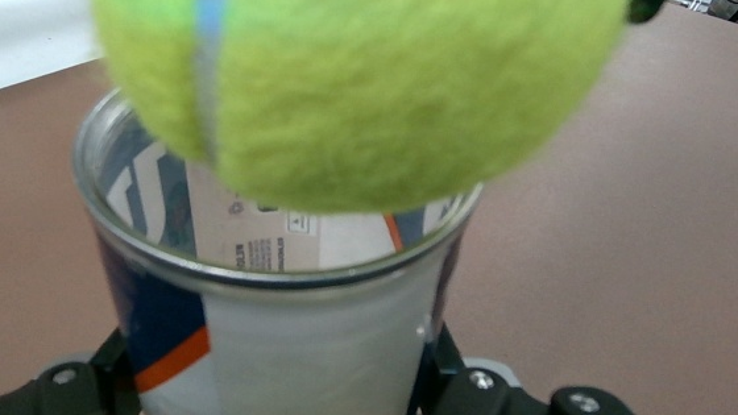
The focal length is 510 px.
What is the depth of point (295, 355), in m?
0.09
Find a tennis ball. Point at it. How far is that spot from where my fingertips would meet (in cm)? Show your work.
Where the fingertips would meet: at (288, 341), depth ≈ 16.4 cm
Tennis ball: at (352, 17), depth ≈ 6.0 cm
Forward = object depth − fingertip depth = 6.0 − 16.4 = -10.4 cm
Right of the fingertips ≈ 1.4 cm
Down from the fingertips ≈ -7.8 cm
Distance = √(forward² + right² + down²) = √((-10.4)² + 1.4² + (-7.8)²) = 13.1 cm
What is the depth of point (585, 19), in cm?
6.6
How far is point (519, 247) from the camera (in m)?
0.37
